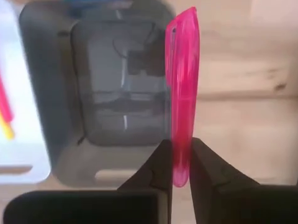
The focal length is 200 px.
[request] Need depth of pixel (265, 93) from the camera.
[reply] 274 mm.
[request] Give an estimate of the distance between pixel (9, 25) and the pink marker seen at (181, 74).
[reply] 268 mm.
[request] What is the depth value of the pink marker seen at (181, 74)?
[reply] 92 mm.
